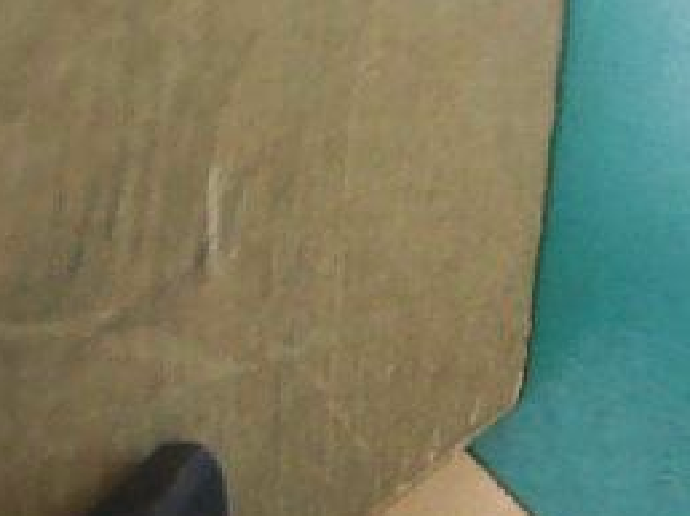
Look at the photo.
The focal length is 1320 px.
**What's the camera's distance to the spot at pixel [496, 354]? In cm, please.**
It's roughly 23.1 centimeters from the lens.

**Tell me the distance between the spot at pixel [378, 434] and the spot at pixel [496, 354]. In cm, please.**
Estimated: 5.1 centimeters.

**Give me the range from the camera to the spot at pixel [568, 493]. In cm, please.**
It's roughly 24.6 centimeters from the lens.

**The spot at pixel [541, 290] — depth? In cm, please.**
Close to 24.5 centimeters.

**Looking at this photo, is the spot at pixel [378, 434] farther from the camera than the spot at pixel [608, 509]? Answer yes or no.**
No

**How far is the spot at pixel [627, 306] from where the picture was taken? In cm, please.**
It's roughly 23.9 centimeters from the lens.

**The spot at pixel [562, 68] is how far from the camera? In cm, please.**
Close to 24.0 centimeters.

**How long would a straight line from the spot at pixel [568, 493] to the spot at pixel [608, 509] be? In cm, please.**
0.8 centimeters

